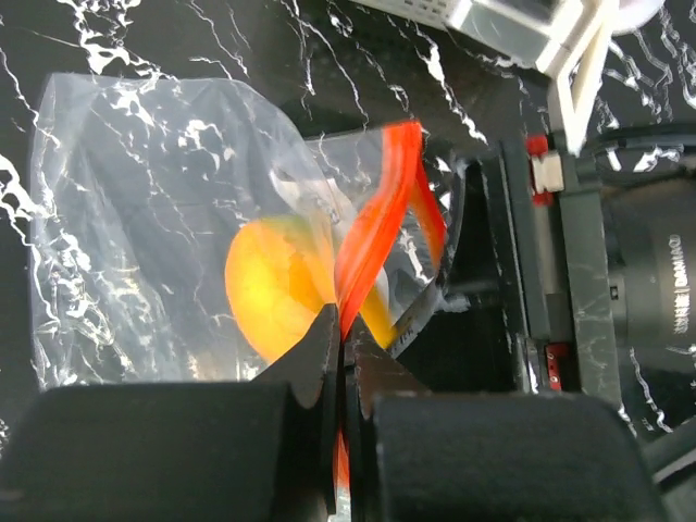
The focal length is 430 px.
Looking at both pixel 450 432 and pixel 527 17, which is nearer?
pixel 450 432

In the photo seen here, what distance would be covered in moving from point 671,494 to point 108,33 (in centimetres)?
57.0

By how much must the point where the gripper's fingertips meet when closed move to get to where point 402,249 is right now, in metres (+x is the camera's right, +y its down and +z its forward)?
(0.043, -0.031, 0.177)

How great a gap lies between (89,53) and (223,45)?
0.094 metres

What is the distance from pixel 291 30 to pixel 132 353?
0.266 metres

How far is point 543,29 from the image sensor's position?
131mm

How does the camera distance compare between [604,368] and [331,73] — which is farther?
[331,73]

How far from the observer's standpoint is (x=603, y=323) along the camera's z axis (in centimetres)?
11.9

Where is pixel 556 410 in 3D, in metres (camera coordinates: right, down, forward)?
(0.017, 0.012, 0.034)

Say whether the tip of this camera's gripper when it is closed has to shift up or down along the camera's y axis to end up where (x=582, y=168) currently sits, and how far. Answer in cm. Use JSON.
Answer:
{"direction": "up", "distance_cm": 4.5}

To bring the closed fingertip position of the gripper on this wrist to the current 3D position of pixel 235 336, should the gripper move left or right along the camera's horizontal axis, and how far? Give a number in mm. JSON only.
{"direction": "left", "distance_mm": 81}

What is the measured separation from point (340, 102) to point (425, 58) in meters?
0.078

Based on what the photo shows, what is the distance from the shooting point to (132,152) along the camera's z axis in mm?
303

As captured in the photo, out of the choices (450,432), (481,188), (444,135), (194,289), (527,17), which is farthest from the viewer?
(444,135)

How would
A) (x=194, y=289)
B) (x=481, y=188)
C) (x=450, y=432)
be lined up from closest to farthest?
1. (x=450, y=432)
2. (x=481, y=188)
3. (x=194, y=289)

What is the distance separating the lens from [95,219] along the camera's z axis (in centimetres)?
29.9

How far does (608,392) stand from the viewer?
123mm

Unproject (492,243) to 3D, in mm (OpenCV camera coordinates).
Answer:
(38, -6, 113)

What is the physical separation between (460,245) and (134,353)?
26.9 centimetres

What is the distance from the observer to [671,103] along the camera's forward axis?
14.07 inches

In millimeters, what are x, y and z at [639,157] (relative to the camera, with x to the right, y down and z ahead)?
(244, -91, 352)

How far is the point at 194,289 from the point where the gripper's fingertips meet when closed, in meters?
0.192

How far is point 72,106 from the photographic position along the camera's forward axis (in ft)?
0.981

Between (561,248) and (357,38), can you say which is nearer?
(561,248)

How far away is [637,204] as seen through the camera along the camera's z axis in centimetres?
13.1

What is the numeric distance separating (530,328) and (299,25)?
0.299 meters

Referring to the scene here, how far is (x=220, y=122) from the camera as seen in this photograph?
1.022 ft
